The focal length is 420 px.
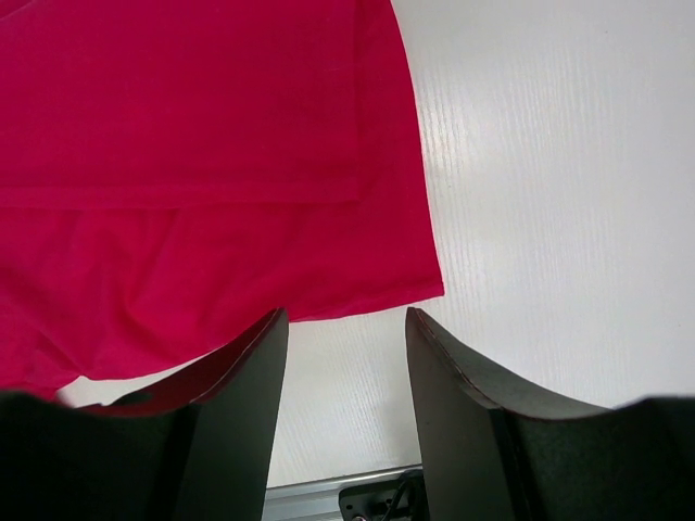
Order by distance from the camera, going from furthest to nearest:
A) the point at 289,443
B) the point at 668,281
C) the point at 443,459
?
the point at 289,443 → the point at 668,281 → the point at 443,459

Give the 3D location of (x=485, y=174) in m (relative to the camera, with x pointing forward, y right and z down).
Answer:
(0.315, 0.102, -0.069)

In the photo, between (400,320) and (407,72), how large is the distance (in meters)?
0.191

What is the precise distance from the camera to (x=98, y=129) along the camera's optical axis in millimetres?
301

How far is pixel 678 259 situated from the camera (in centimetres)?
33.6

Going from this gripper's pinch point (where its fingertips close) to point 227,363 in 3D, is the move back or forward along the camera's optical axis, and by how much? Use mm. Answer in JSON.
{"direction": "back", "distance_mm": 56}

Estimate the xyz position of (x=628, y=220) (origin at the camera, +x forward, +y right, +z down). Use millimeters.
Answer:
(326, 217, -35)

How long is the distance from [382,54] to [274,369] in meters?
0.242

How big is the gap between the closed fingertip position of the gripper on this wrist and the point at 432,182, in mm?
197

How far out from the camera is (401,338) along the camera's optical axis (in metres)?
0.361

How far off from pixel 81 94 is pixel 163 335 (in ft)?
0.628

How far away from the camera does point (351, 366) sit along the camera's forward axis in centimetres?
37.2

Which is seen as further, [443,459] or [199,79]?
[199,79]

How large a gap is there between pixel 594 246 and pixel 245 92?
0.947ft

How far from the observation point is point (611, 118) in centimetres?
30.1

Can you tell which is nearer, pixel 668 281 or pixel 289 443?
pixel 668 281

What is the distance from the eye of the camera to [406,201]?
1.046 feet

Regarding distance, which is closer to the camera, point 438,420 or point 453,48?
point 438,420

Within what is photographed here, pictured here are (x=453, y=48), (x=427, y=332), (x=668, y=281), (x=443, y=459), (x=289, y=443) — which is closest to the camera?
(x=443, y=459)

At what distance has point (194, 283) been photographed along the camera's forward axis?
1.119 ft

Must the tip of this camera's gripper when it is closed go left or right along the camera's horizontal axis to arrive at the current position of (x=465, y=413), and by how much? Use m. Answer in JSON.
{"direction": "right", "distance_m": 0.022}

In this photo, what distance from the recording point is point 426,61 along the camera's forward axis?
0.950 ft

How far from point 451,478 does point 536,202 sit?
28.2 cm

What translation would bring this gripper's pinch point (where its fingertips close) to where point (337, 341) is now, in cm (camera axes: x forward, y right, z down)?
(21.4, -0.9, 4.7)

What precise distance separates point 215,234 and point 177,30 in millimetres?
141

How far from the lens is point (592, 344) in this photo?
36.2cm

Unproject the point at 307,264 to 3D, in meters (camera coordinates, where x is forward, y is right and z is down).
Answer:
(0.335, -0.032, -0.002)
